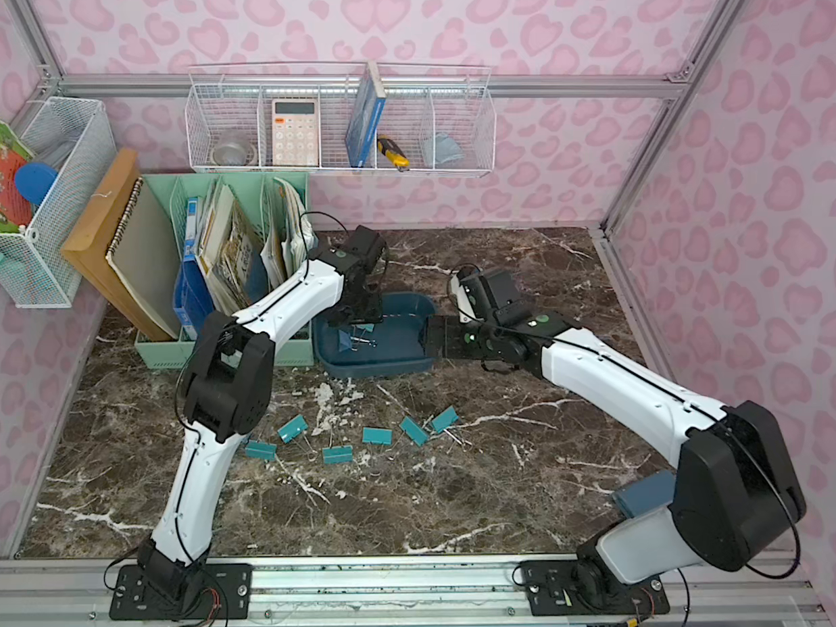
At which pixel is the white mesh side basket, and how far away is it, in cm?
(41, 267), 74.6 cm
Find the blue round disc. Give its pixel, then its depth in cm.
(33, 180), 76.9 cm
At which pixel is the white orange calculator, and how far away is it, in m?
(296, 140), 0.958 m
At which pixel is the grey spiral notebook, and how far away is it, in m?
(146, 234), 0.874 m
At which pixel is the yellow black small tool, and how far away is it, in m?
(390, 149), 0.964 m
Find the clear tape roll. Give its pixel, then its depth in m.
(228, 153), 0.978 m
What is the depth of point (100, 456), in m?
0.888
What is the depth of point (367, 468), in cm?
86.8
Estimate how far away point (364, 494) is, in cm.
83.8
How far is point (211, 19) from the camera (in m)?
0.900
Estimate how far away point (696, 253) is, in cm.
99.3
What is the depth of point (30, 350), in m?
0.905
